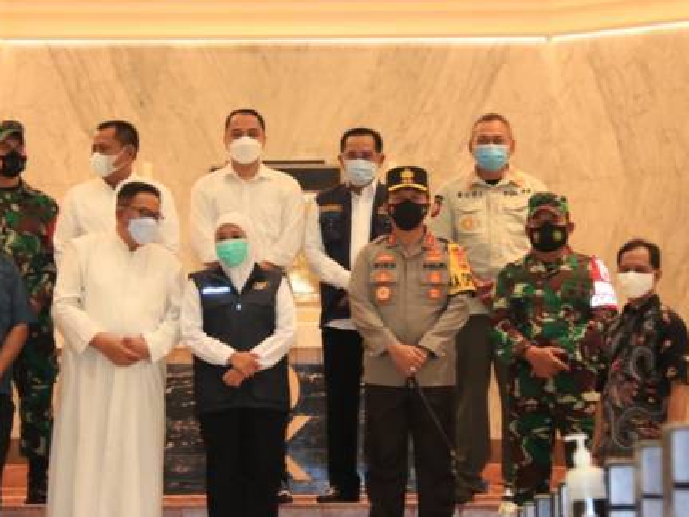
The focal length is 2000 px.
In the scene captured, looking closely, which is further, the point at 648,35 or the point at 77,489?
the point at 648,35

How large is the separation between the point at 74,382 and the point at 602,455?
2.56m

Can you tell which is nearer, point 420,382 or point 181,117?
point 420,382

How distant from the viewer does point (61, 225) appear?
1026cm

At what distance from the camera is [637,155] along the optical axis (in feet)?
43.1

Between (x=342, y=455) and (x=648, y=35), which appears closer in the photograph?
(x=342, y=455)

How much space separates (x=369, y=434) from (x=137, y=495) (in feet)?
3.67

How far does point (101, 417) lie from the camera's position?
9.53 m

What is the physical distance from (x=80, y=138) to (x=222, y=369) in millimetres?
4521

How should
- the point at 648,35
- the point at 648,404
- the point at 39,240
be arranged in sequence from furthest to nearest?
the point at 648,35, the point at 39,240, the point at 648,404

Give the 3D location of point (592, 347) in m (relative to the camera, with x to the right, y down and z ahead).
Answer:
(1.14, 0.41, 9.27)

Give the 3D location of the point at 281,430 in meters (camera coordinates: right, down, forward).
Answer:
(-0.30, 0.80, 9.39)

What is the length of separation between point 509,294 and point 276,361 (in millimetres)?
1152

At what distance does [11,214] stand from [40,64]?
3.65m

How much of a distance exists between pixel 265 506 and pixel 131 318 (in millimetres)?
1144

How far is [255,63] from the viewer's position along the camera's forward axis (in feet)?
45.1

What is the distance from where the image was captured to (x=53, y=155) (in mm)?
13475

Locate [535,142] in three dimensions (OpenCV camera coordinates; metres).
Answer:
(1.28, -0.77, 13.48)

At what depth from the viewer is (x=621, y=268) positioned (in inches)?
352

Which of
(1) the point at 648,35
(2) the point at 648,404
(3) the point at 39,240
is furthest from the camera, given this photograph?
(1) the point at 648,35

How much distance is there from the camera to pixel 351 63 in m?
13.7

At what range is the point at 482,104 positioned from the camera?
1359 centimetres

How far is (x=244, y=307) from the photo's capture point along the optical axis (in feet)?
31.1
